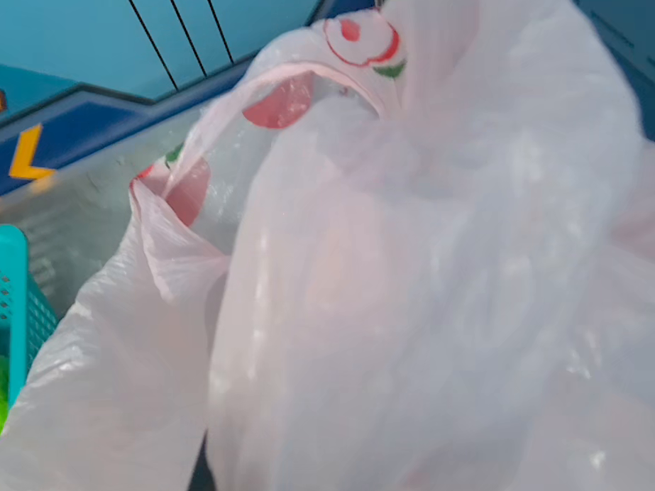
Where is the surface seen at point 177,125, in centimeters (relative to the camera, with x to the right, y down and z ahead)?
(-18.2, -13.5, 54.2)

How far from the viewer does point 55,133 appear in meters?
0.51

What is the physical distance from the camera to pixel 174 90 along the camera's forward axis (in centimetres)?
54.3

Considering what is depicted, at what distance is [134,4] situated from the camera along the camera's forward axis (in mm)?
439

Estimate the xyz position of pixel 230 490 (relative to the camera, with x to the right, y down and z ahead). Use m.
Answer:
(-0.016, 0.035, 0.077)

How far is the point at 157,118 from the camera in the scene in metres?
0.56

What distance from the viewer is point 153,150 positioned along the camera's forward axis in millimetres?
531

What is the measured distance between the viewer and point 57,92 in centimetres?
47.5

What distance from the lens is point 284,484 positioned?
0.271 ft

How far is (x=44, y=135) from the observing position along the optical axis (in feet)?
1.67

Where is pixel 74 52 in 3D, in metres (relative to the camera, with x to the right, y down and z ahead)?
(-0.269, -0.190, 0.449)

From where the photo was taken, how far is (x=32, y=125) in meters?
0.49
